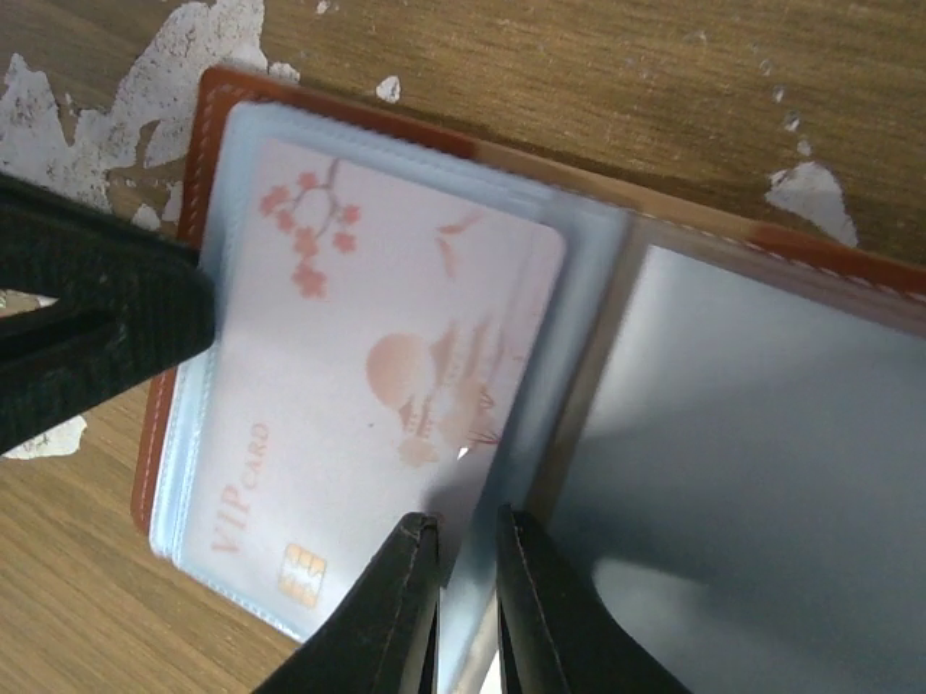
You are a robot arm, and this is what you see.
(1) Can you tell me if the card holder at (602,232) is right or left of the pale pinkish-white card in this shot?
Solution: right
(2) Would the gripper's fingertips pass the pale pinkish-white card on a forward move of 3 cm?
Solution: yes
